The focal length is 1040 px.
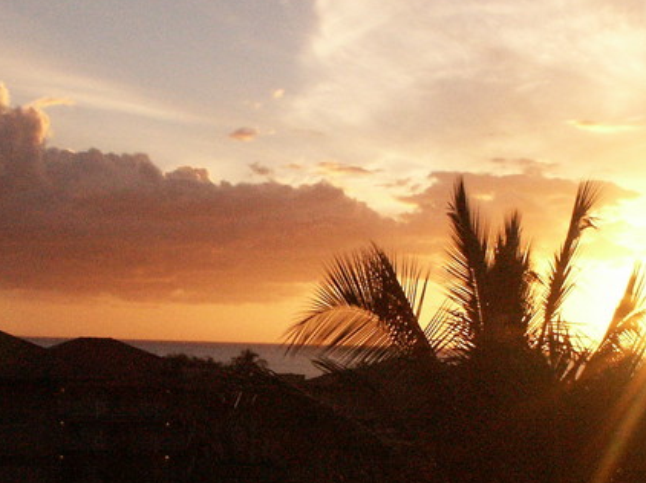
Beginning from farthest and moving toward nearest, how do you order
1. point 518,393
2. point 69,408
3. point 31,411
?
point 69,408 > point 31,411 > point 518,393

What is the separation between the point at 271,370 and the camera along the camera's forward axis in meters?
7.79

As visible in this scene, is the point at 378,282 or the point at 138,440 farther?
the point at 138,440

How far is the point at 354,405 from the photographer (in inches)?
307

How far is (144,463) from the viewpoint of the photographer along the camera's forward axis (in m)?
33.1

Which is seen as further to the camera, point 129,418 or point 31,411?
point 129,418

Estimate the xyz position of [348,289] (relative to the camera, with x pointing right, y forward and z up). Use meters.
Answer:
(0.19, 7.90, -0.37)

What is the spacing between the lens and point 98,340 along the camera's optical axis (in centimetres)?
3541

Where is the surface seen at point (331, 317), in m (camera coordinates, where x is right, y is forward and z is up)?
(0.06, 7.96, -0.58)

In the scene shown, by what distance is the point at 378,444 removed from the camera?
735 centimetres

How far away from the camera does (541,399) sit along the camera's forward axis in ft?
23.4

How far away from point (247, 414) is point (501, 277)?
2.23 meters

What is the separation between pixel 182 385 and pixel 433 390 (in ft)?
9.27

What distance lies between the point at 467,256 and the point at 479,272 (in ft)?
0.60

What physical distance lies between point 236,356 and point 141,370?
21055mm

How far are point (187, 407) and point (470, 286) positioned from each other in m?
2.46

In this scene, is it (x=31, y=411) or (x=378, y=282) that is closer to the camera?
(x=378, y=282)

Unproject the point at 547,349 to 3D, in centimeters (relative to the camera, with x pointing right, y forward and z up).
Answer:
(163, 756, -79)

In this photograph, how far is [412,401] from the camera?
7646mm

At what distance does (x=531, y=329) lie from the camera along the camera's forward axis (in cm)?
788

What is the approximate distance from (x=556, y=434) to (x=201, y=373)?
2683 mm

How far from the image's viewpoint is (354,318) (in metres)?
7.92

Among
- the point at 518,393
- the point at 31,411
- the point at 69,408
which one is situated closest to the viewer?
the point at 518,393
